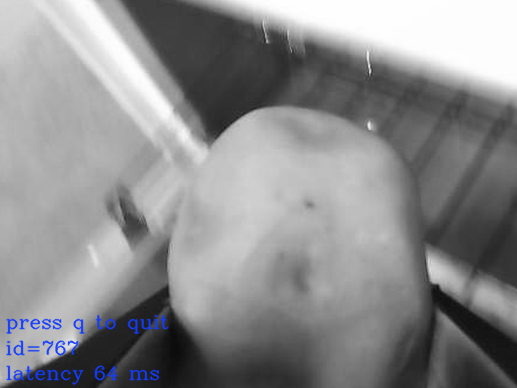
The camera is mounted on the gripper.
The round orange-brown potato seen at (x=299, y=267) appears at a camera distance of 0.099 m.
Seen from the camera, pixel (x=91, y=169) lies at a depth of 0.444 m.
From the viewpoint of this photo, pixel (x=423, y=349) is 0.110 m away.
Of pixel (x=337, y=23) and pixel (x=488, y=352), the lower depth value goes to pixel (x=488, y=352).
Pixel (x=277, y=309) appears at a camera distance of 0.097 m.
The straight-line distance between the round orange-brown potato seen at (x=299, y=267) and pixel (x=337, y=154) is 0.026 m.
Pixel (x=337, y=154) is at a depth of 0.110 m.
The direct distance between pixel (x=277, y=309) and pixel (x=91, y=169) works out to 0.375 m.
